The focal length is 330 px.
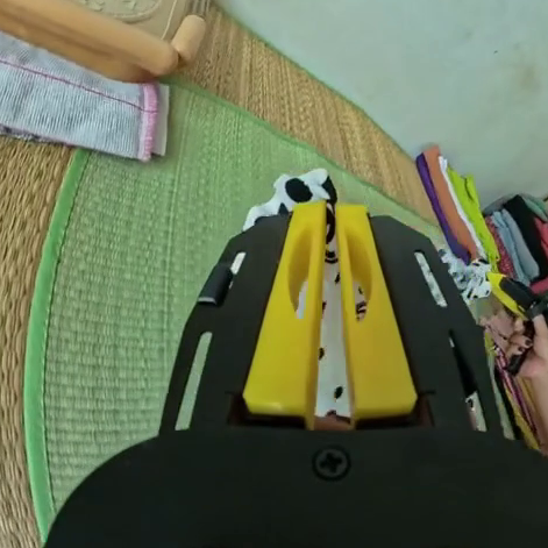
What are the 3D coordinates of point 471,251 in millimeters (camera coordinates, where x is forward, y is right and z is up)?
(860, 587, 50)

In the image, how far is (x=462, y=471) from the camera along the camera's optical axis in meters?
0.047

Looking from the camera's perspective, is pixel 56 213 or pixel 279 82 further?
pixel 279 82

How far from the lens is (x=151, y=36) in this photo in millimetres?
266

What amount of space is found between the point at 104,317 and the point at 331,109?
656 millimetres

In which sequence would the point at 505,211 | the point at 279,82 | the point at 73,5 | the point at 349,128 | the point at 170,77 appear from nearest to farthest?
the point at 73,5
the point at 170,77
the point at 279,82
the point at 349,128
the point at 505,211

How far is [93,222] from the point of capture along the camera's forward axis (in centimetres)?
26.5

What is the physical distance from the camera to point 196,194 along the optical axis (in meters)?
0.354

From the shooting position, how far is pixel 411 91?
0.761 meters

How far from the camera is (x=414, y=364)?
0.069 m

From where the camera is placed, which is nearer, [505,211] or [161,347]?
[161,347]

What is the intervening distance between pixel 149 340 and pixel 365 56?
2.502 feet

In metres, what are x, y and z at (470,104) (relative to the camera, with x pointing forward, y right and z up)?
(0.813, 0.618, 0.527)

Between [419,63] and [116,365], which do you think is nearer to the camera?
[116,365]

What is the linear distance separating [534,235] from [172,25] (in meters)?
1.630

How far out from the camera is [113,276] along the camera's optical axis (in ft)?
0.866

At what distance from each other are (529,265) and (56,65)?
5.661 ft

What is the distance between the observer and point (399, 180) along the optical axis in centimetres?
82.5

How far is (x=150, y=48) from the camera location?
0.268m

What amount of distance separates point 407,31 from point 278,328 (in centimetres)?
82.0

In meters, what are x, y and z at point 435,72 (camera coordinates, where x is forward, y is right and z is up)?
(0.699, 0.431, 0.540)

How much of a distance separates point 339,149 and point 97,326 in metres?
0.569

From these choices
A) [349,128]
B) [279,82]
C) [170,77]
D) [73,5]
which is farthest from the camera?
[349,128]
